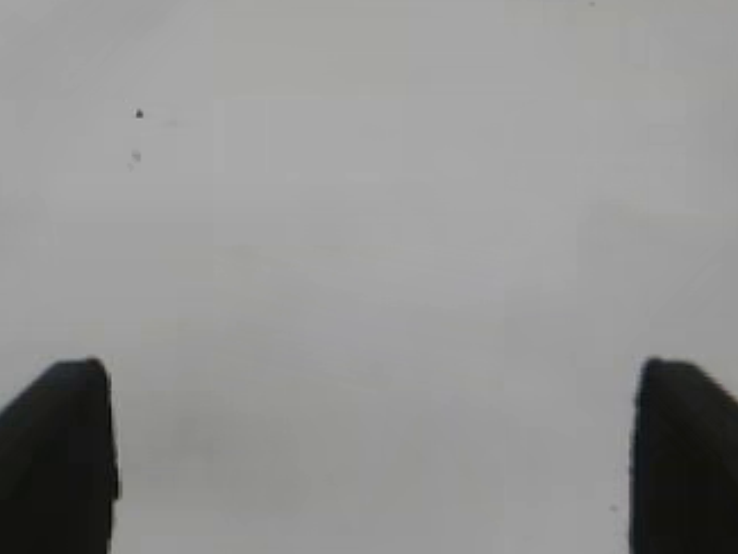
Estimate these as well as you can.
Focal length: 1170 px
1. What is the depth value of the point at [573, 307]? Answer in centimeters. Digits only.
37
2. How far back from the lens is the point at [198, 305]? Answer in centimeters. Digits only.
38
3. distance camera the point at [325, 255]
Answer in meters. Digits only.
0.38
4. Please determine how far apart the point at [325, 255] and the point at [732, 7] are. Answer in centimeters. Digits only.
19
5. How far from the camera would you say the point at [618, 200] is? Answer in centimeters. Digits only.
39
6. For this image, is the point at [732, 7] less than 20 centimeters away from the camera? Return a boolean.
False
